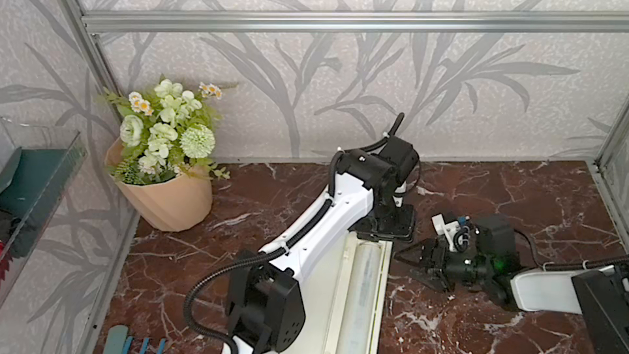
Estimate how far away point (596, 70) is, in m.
1.08
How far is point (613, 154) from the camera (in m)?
1.23
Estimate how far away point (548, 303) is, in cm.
67.2
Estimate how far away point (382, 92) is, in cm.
112.2
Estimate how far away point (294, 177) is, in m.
1.21
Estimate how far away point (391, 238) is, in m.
0.85
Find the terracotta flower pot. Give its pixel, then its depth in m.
(189, 197), 0.965 m
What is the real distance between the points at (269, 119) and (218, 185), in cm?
20.6
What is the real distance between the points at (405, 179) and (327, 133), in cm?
47.8
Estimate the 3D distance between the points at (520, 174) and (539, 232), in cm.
18.0
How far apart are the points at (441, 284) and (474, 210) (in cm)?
31.2
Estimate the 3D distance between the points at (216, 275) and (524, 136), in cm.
94.1
